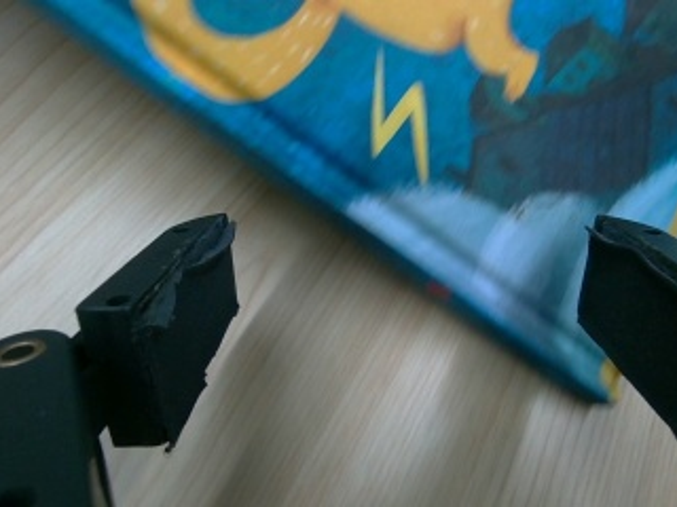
What's the camera depth reading for the surface at (250, 267) in cm?
Answer: 11.7 centimetres
Find the depth of the surface at (96, 127). Use cm.
Answer: 13.2 centimetres
Estimate how far from the lens the surface at (187, 246) is. Use cm.
Answer: 7.8 centimetres
